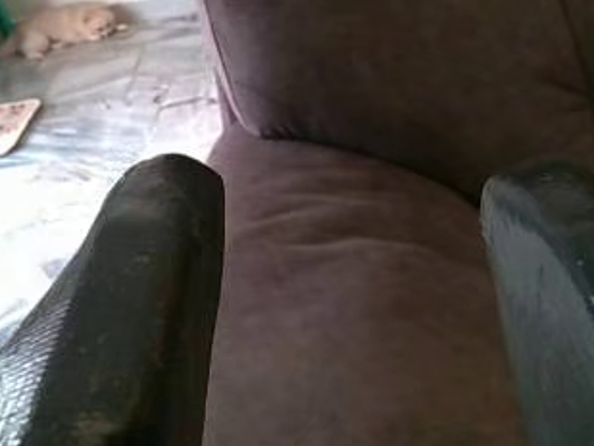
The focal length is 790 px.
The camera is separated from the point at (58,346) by 2.5 in.
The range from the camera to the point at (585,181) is 3.5 in.
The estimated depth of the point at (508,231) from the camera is 3.7 in.
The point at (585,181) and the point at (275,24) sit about 22.5 in from each other.
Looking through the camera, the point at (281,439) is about 15.7 in away.
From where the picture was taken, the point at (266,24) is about 25.1 in away.
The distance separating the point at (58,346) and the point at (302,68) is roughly 23.3 in.
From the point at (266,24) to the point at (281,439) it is 14.4 in.
